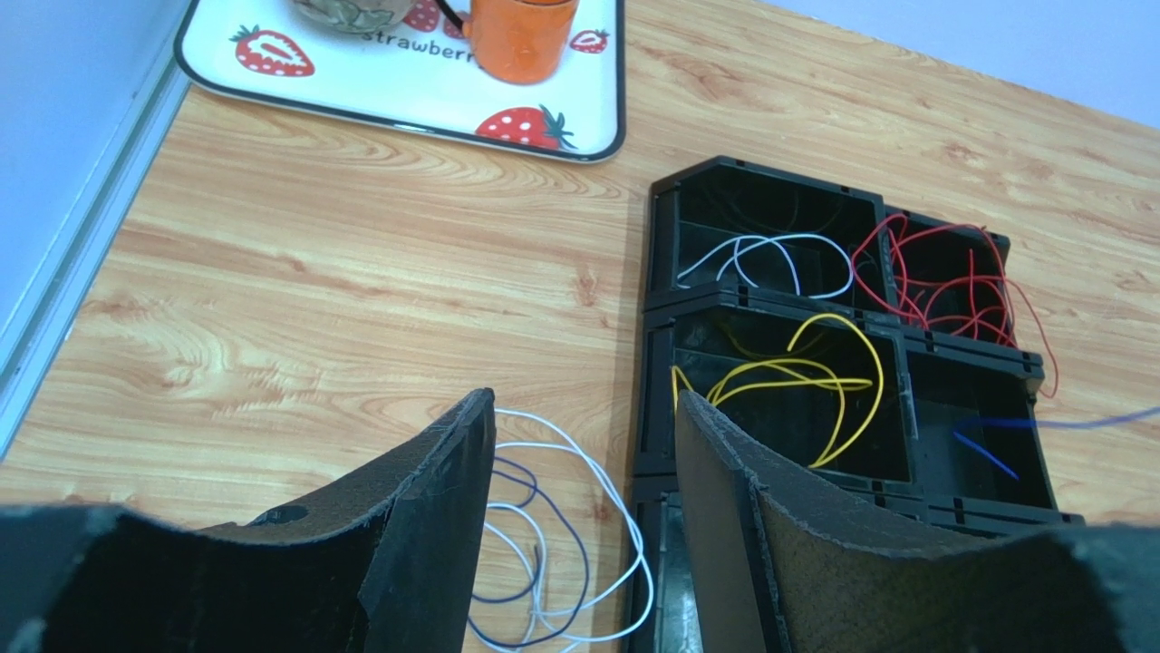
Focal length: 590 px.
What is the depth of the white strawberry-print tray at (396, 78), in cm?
47.6
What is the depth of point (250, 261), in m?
0.403
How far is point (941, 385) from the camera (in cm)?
48.2
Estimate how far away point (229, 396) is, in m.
0.366
